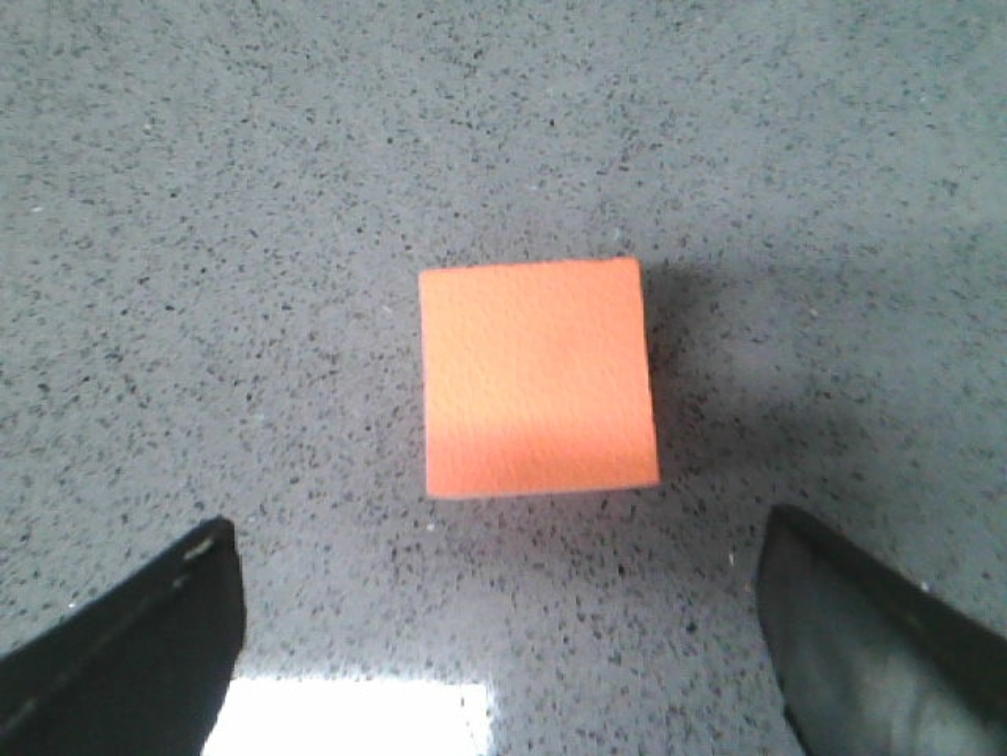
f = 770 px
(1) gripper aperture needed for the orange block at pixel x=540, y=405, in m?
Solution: Maybe 0.058m.
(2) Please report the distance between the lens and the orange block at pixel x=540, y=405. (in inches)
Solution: Maybe 7.9in.
